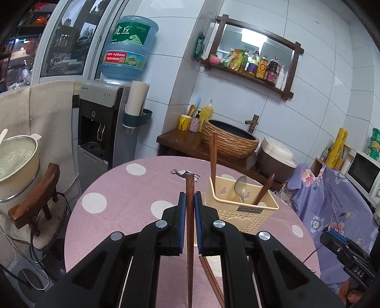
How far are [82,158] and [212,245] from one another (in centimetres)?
97.7

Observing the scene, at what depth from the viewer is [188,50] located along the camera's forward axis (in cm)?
67.1

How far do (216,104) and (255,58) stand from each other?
1.654 ft

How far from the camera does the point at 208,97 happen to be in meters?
1.094

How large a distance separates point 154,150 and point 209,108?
0.527m

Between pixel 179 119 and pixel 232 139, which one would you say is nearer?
pixel 232 139

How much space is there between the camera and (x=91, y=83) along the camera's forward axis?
559 mm

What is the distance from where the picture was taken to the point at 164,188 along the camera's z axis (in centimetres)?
43.8

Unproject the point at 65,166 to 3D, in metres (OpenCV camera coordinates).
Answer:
(-0.811, 0.050, 0.684)

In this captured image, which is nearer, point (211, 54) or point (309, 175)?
point (309, 175)

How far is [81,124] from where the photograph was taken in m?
0.671

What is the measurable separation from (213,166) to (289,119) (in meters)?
1.111

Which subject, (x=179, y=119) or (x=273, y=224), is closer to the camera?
(x=273, y=224)

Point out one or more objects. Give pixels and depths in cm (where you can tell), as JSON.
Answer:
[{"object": "dark wooden spoon", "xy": [265, 189], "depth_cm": 27.9}, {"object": "cream utensil caddy", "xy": [247, 211], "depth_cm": 22.8}, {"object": "metal spoon", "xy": [240, 187], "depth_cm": 26.6}, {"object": "purple flowered cloth", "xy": [332, 201]}, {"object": "single brown wooden chopstick", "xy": [190, 227], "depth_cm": 12.1}, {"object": "wooden stool", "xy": [36, 201]}]

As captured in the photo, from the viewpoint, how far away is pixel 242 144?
0.748 meters

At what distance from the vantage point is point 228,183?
0.931ft

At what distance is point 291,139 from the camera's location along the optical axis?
102.1 centimetres

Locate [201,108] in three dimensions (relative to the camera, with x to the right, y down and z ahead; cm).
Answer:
(8.6, -40.9, 113.9)
